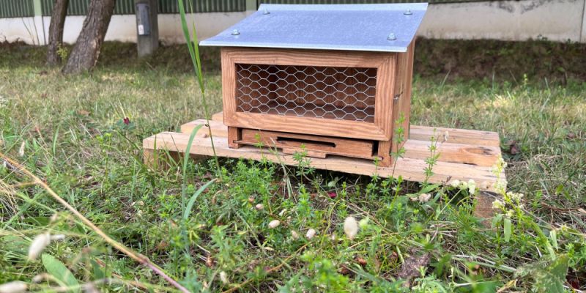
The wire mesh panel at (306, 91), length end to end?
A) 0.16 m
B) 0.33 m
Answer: B
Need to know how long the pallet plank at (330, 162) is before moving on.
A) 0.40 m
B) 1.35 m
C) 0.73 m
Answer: C
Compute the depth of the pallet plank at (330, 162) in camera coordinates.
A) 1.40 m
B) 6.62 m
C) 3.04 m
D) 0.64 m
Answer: A
